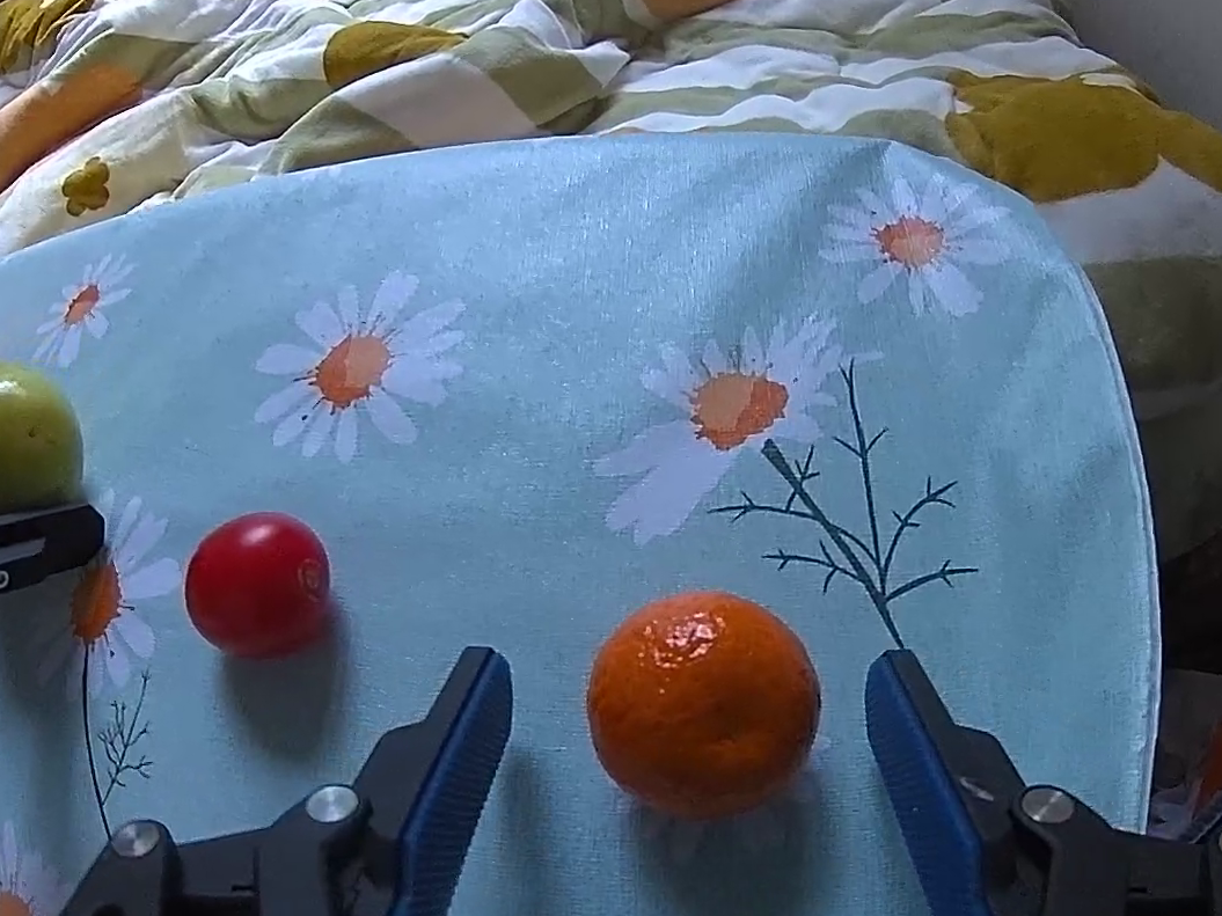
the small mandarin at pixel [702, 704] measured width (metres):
0.04
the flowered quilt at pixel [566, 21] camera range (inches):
20
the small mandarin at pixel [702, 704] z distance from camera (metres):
0.10
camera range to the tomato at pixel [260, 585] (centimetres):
12
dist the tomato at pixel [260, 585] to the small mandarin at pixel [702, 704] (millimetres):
87
